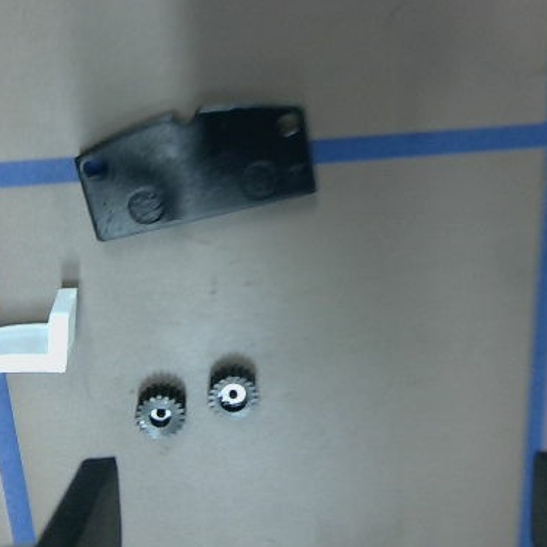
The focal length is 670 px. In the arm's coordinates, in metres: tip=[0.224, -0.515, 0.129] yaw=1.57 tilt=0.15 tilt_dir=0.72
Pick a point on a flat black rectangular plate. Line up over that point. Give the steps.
Flat black rectangular plate: at (197, 169)
Where the gripper would land: (269, 293)
Error right in the picture ≈ -0.029 m
Error up in the picture ≈ 0.057 m
Picture right, in the arm's axes = (cos(yaw), sin(yaw)) = (cos(1.57), sin(1.57)) = (0.001, 1.000)
Picture up, in the arm's axes = (-sin(yaw), cos(yaw)) = (-1.000, 0.001)
Move = error right × picture right + error up × picture up = -0.029 × (0.001, 1.000) + 0.057 × (-1.000, 0.001) = (-0.057, -0.029) m
Target = tip + move = (0.224, -0.515) + (-0.057, -0.029) = (0.167, -0.544) m
Length of the move = √((-0.057)² + (-0.029)²) = 0.064 m
Lined up before moving (within 0.02 m)? 0.064 ≥ 0.02, so no
